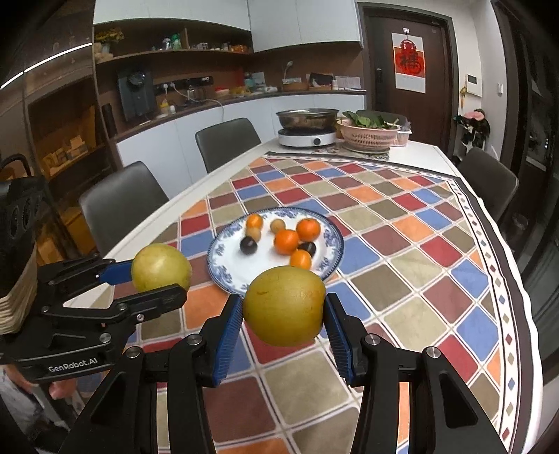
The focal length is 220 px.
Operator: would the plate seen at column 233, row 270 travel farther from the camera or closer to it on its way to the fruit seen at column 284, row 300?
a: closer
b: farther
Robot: a
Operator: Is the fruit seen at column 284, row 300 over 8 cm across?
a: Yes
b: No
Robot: b
